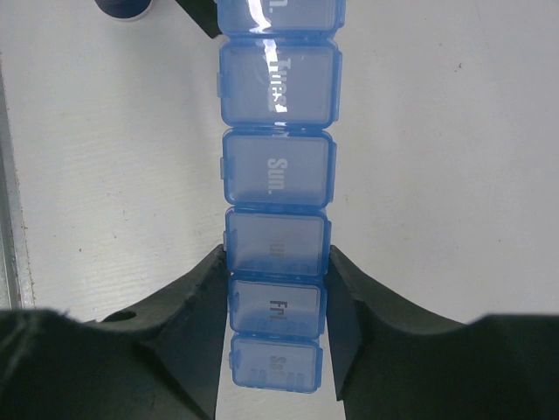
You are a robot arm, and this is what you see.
Can you tell how far the surface at (51,198) is from the camera?
Approx. 277mm.
Let me know the depth of the surface at (367,344).
Approx. 75mm.
Depth reading at the surface at (287,344)?
Approx. 137mm.
distance camera the surface at (117,179)
Approx. 284mm.
The surface at (51,198) is how far from the surface at (319,241)?
Approx. 253mm.
Tell me the distance between the camera and the surface at (13,260).
Approx. 271mm.
